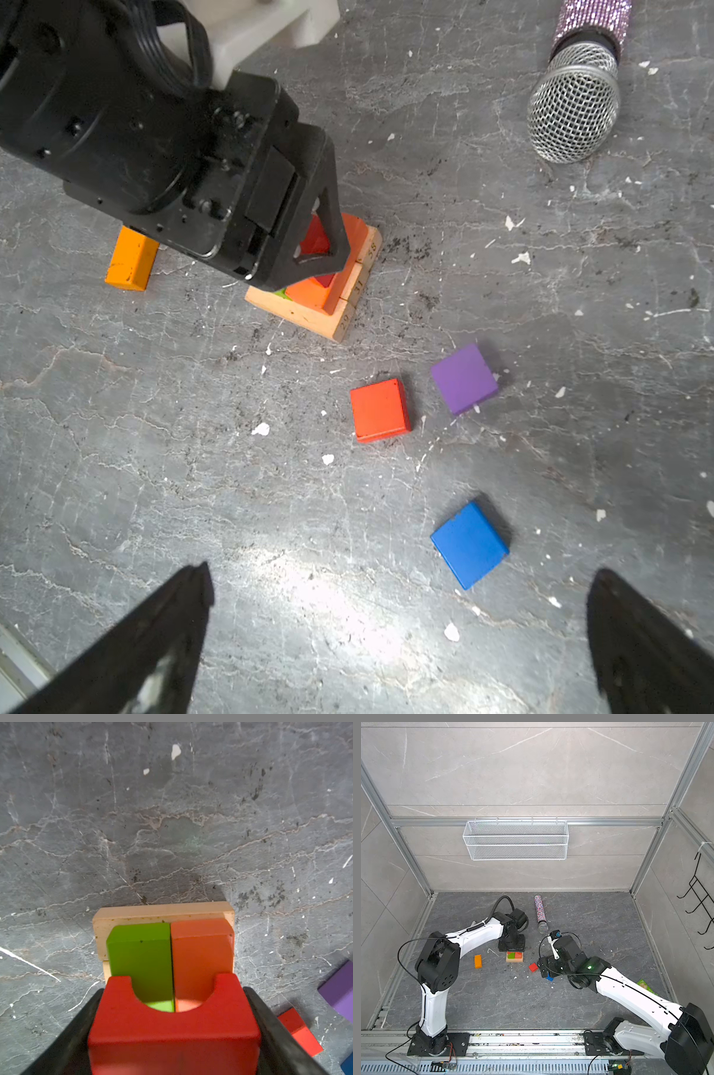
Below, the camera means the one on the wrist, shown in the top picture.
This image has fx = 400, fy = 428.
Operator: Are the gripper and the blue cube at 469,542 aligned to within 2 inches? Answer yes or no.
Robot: No.
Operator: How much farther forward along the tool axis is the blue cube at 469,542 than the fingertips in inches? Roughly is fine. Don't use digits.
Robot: Three inches.
